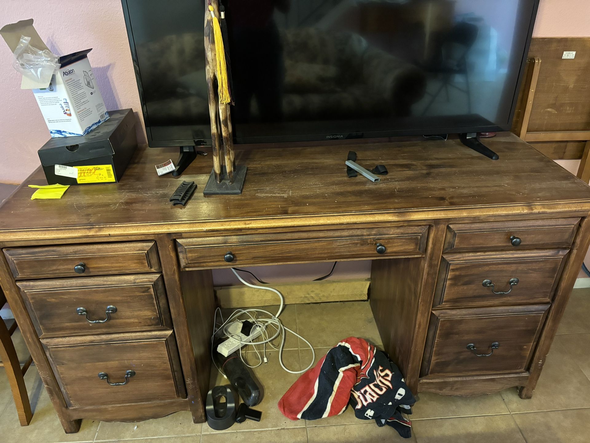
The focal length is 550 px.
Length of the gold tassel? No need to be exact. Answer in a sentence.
The object referred to as the gold tassel is roughly 0.2 m long.

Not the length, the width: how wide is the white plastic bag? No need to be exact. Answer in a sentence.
In reality, the white plastic bag is 0.1 m wide.

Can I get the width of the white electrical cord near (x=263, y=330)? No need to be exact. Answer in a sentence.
The white electrical cord near (x=263, y=330) has a width of 0.4 m.

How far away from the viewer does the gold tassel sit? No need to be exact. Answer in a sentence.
Looking through the camera, the gold tassel is about 1.3 m away.

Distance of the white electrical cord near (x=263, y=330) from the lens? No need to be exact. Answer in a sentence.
The scene depth at the white electrical cord near (x=263, y=330) is 1.9 m.

